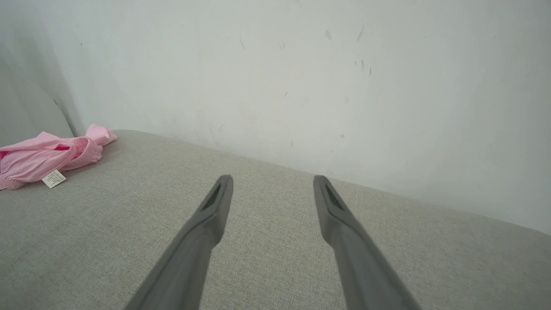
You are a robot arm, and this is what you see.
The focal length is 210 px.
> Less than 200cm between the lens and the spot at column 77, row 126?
yes
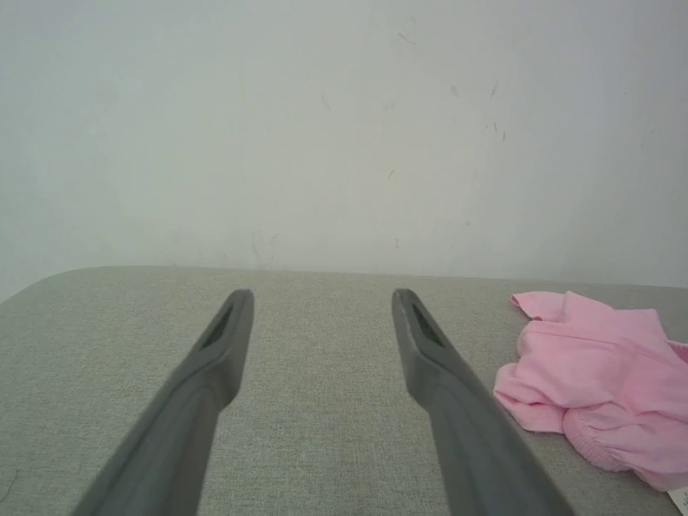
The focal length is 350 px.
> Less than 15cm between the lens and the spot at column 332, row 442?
no
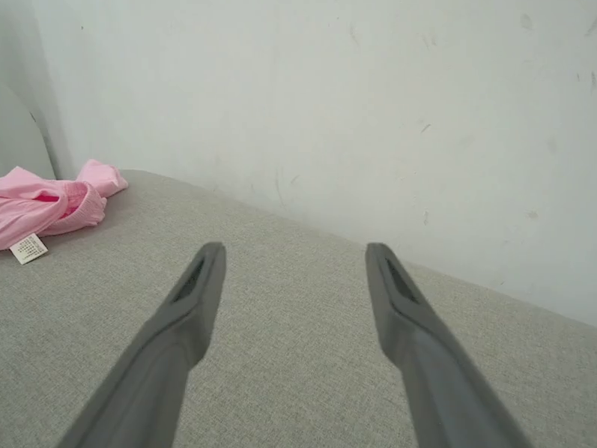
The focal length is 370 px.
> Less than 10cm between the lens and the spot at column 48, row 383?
no
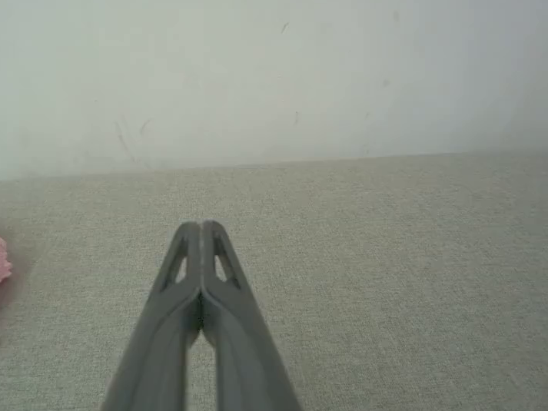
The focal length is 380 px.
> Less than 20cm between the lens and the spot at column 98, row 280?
no
